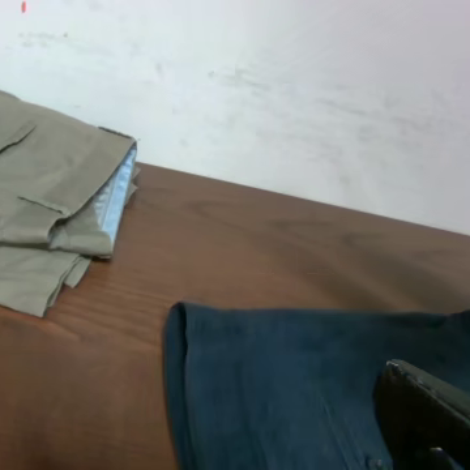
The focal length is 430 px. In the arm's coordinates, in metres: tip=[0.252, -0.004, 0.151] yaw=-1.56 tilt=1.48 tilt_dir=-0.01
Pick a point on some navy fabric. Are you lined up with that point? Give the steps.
Navy fabric: at (272, 371)
Going straight down, the gripper lands: below the image
Offset right in the image ≈ 0.111 m
Offset up in the image ≈ 0.152 m
Image right, in the arm's axes = (cos(yaw), sin(yaw)) = (cos(-1.56), sin(-1.56)) = (0.011, -1.000)
Image up, in the arm's axes = (-sin(yaw), cos(yaw)) = (1.000, 0.011)
Move = offset right * image right + offset up * image up = 0.111 * (0.011, -1.000) + 0.152 * (1.000, 0.011) = (0.153, -0.109) m
New position = tip + move = (0.252, -0.004) + (0.153, -0.109) = (0.405, -0.113) m
Distance to move = sqrt(0.153^2 + (-0.109)^2) = 0.188 m
Lined up (within 0.02 m)? 0.188 >= 0.02, so no
